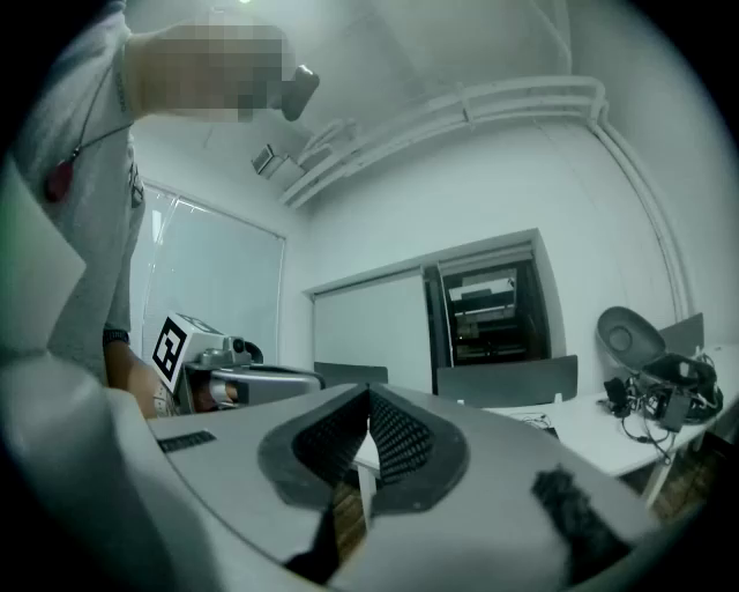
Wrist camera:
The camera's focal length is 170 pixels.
**Question:** Is the camera more than 0.7 m away from point (237, 313)? Yes or no?
**Answer:** Yes.

**Question:** Point (409, 288) is how far from the camera?
**Answer:** About 1.38 m.

**Question:** How far does the camera sit from point (289, 239)?
**Answer:** The depth is 1.80 m.

